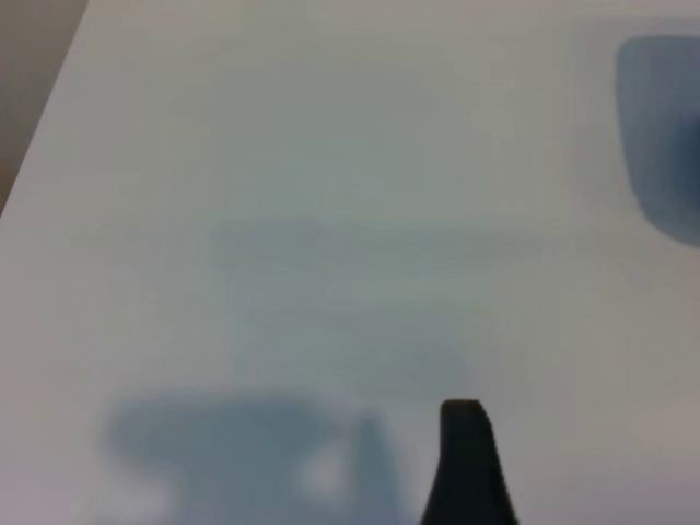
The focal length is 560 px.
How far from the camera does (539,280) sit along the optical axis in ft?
0.88

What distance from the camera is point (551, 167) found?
0.30 meters

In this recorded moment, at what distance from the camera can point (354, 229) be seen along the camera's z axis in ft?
0.92

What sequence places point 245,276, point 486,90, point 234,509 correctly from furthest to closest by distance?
point 486,90
point 245,276
point 234,509

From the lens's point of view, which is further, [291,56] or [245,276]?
[291,56]

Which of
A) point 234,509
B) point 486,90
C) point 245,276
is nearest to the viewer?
point 234,509

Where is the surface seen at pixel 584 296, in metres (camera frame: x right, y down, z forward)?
(0.105, 0.023, 0.263)

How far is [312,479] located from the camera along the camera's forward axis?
0.731ft

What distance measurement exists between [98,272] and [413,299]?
0.490 feet

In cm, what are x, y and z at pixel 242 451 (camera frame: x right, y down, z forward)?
(-4.6, 8.2, 22.8)

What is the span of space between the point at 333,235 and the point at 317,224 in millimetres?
10

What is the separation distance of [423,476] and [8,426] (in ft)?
0.56

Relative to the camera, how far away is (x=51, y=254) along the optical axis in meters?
0.28

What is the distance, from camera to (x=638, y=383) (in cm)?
24.2

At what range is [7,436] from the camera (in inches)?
9.11

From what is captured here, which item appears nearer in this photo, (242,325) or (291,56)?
(242,325)

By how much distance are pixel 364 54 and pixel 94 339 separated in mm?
218

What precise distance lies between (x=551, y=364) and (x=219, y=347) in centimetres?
14.6

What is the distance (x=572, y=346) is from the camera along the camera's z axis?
0.25 m

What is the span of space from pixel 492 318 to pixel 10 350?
0.703 ft

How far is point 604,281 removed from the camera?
0.876 ft

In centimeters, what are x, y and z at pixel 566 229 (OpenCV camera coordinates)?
(10.4, -0.9, 28.2)

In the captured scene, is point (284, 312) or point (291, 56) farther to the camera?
point (291, 56)
